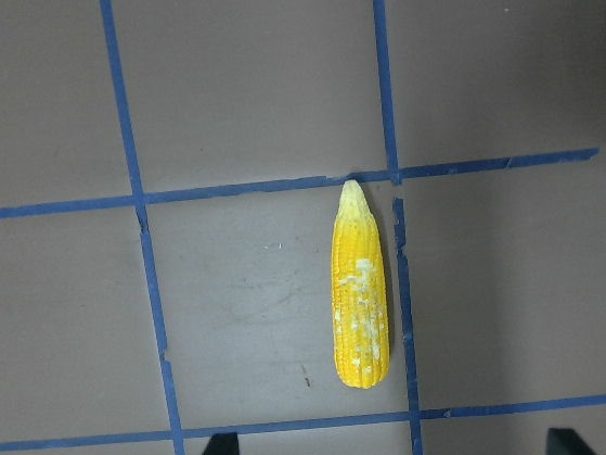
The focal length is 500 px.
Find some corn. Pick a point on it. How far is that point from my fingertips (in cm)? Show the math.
Where the fingertips would meet: pixel (388, 443), depth ≈ 16.0 cm
Corn: pixel (360, 308), depth ≈ 42.2 cm
Forward = object depth - fingertip depth = 42.2 - 16.0 = 26.2 cm
Right of the fingertips ≈ -0.4 cm
Down from the fingertips ≈ -1.9 cm
Distance = sqrt(forward^2 + right^2 + down^2) = sqrt(26.2^2 + (-0.4)^2 + (-1.9)^2) = 26.3 cm
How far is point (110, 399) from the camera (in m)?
0.497
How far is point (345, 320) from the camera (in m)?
0.426
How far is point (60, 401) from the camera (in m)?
0.499
